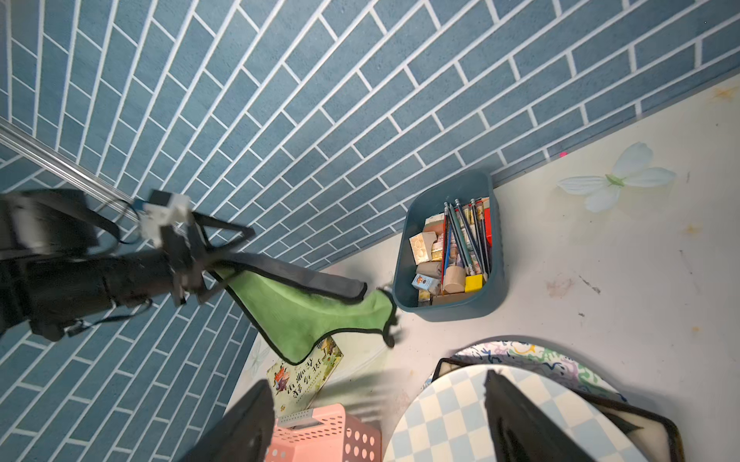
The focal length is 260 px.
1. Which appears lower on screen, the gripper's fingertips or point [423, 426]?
point [423, 426]
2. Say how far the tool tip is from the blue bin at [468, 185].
roughly 44.6 cm
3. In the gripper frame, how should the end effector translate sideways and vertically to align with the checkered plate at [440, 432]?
7.5 cm to the right and 22.9 cm down
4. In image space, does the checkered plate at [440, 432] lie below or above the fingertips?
below
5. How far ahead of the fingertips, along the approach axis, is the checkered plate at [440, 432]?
roughly 11.2 cm
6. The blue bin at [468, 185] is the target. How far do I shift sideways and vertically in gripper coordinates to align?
17.2 cm to the right and 4.3 cm down
